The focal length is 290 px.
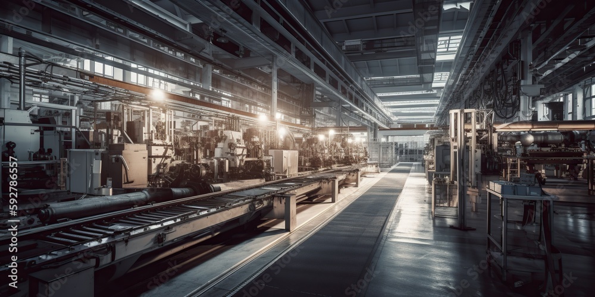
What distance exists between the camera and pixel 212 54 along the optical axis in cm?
1238

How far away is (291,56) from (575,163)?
11.2m

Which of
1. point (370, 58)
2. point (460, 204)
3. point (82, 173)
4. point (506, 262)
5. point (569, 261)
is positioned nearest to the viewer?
point (506, 262)

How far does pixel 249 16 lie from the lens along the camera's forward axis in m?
8.07

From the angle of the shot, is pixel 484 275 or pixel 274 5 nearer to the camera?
pixel 484 275

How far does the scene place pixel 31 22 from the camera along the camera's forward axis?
8438 mm

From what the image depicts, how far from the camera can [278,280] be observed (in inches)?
136

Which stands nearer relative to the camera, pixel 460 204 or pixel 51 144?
pixel 460 204

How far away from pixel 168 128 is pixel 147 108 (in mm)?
786

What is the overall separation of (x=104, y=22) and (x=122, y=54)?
1.56 m

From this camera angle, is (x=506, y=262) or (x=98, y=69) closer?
(x=506, y=262)

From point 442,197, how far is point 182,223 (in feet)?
20.5

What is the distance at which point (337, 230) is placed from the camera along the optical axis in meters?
5.62

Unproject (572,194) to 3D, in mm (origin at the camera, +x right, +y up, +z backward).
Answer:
(9175, -1537, -9602)

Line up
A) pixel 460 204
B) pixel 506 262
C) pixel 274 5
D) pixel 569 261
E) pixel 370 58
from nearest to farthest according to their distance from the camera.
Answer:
pixel 506 262 → pixel 569 261 → pixel 460 204 → pixel 274 5 → pixel 370 58

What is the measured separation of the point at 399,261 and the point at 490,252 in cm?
121

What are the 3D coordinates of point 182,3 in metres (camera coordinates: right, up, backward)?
(-2.74, 3.48, -6.89)

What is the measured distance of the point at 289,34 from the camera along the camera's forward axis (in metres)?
10.1

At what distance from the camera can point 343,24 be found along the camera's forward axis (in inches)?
471

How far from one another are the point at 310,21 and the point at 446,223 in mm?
8180

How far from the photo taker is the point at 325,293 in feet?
10.3

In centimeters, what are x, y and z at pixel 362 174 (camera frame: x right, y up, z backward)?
(401, -163, -1772)

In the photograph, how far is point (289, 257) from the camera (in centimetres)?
419
